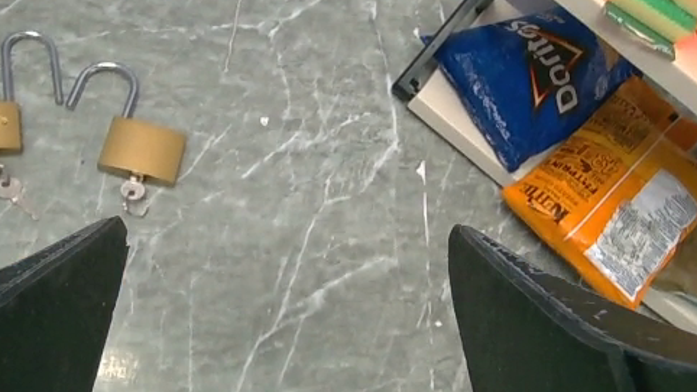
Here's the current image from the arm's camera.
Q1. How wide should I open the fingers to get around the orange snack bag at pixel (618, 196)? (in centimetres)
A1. Around 15.2 centimetres.

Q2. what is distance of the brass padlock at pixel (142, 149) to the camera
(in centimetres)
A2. Around 49.5 centimetres.

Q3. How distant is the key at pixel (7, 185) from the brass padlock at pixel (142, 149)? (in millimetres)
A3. Around 110 millimetres.

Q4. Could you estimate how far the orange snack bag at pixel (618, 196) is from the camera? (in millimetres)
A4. Around 586 millimetres.

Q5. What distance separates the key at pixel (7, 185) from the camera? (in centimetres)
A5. Around 45.8 centimetres.

